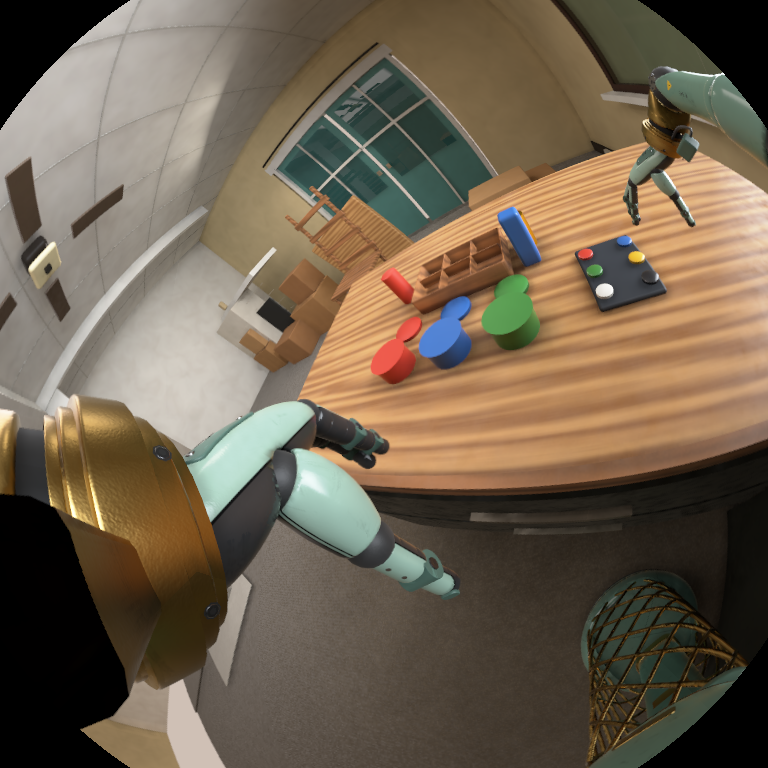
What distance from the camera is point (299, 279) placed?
3.353 meters

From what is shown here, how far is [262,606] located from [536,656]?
211.5cm

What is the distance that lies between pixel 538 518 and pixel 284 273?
221.23 inches

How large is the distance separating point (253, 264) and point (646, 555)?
6.402m

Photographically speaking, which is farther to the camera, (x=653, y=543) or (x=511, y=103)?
(x=511, y=103)

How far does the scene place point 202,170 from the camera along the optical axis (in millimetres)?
2347

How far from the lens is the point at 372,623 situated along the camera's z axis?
41.93 inches

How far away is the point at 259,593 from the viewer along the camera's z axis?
1767 mm

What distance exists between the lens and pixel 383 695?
2.397ft

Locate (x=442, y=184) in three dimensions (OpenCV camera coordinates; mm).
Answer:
(784, -2675, 2997)

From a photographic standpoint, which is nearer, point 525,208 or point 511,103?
point 525,208

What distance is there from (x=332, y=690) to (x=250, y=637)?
1.168 m

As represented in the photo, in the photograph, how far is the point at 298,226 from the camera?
2.027m

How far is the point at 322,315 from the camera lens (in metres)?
3.659

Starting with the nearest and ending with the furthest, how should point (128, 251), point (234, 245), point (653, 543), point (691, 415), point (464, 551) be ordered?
point (691, 415) < point (653, 543) < point (464, 551) < point (128, 251) < point (234, 245)

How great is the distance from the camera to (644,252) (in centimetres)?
30.1

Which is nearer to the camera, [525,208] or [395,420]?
[395,420]

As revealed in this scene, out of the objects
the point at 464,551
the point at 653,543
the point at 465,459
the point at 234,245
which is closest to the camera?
the point at 465,459

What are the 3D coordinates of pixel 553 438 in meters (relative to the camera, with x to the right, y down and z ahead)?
(0.221, 0.071, 0.311)

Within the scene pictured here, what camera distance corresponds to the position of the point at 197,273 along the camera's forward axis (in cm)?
441.1

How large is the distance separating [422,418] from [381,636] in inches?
51.18

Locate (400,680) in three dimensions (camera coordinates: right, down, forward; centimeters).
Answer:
(7.7, 138.7, 76.0)

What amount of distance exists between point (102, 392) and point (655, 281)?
561.2 centimetres
